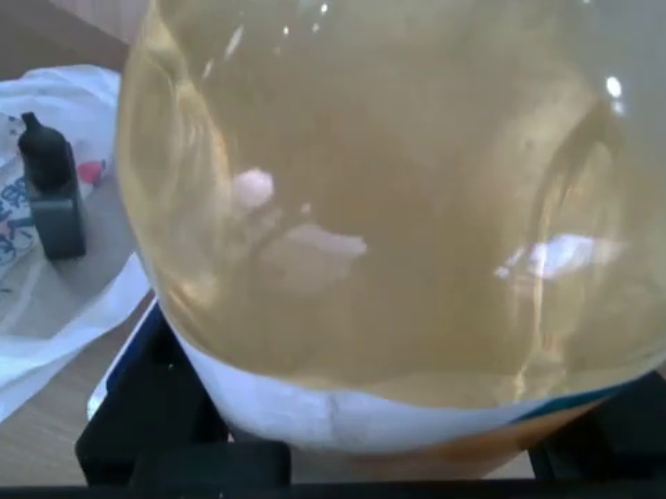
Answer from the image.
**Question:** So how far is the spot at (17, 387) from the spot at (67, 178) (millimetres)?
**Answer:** 164 millimetres

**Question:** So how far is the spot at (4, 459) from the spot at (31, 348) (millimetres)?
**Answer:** 103 millimetres

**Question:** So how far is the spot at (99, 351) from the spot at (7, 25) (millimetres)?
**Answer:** 401 millimetres

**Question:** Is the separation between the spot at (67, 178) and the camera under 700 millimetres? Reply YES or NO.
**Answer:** YES

